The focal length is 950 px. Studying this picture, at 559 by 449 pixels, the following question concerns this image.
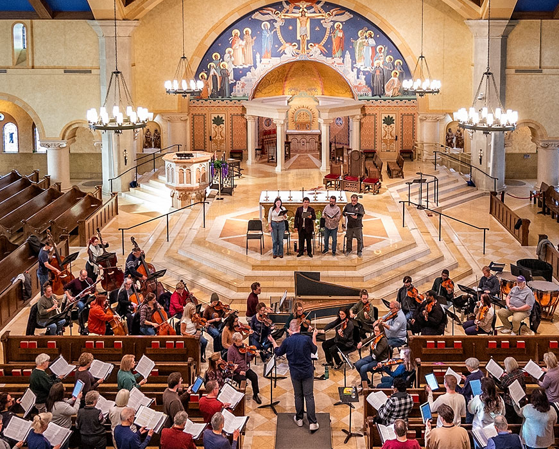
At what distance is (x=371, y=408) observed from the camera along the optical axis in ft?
34.8

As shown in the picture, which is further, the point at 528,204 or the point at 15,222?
the point at 528,204

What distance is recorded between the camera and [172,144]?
103 ft

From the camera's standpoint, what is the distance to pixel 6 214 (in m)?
21.0

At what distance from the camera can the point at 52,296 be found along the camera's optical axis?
14.0 metres

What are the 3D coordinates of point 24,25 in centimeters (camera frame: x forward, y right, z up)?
(2893, -755, 587)

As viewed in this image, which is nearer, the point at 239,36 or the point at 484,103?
the point at 484,103

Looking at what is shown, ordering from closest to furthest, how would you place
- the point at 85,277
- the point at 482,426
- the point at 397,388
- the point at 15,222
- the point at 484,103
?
the point at 482,426
the point at 397,388
the point at 85,277
the point at 15,222
the point at 484,103

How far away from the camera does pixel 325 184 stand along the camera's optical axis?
24660mm

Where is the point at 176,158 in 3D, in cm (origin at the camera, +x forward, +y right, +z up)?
(2527, -270, 170)

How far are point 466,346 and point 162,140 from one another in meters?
20.2

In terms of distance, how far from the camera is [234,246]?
19941mm

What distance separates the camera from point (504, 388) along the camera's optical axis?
33.4 feet

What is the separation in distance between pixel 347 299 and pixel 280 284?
6.30ft

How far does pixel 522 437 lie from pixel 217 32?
24234 millimetres

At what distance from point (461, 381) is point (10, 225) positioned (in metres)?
12.9

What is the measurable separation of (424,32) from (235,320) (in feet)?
67.2

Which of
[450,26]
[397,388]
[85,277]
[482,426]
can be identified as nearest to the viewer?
[482,426]

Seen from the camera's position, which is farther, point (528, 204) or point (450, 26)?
point (450, 26)

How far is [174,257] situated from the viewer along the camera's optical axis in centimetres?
2020

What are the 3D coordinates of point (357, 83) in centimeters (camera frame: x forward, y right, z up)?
(3275, 267, 479)

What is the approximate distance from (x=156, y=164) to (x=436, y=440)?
75.7 feet

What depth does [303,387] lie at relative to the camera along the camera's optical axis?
11.4 meters
